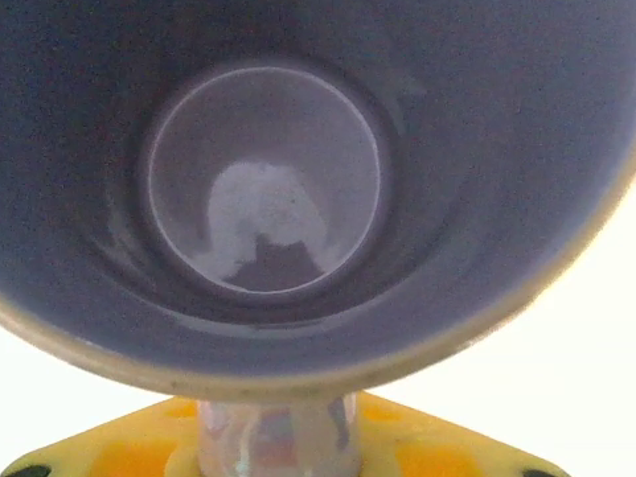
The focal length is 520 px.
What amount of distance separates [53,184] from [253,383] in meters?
0.058

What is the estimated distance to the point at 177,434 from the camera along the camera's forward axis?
0.070m

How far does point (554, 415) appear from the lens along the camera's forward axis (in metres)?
0.211

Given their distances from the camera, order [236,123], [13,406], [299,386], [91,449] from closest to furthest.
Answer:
[299,386] → [91,449] → [236,123] → [13,406]

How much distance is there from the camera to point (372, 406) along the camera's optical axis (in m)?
0.083

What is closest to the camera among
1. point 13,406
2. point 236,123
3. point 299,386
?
point 299,386

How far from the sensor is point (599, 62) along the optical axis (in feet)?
0.207

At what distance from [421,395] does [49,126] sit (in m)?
0.173

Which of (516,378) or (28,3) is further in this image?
(516,378)

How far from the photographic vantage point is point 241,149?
0.442ft

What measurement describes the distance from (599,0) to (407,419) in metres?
0.061

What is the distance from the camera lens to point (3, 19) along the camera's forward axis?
7.2 cm

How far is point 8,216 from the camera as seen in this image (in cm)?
6.5

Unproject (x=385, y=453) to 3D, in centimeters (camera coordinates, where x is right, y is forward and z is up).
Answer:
(0.9, 6.9, -2.8)

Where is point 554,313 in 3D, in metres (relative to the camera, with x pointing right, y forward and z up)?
(0.095, 0.218, -0.030)

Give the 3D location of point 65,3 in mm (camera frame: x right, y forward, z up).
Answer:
(-42, 83, 40)

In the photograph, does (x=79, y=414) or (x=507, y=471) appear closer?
(x=507, y=471)

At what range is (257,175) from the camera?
0.447 feet

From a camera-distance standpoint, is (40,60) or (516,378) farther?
(516,378)

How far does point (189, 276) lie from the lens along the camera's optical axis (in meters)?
0.132

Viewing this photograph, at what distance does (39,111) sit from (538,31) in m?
0.077

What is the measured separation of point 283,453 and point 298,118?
0.091 meters

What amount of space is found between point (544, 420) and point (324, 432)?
177mm
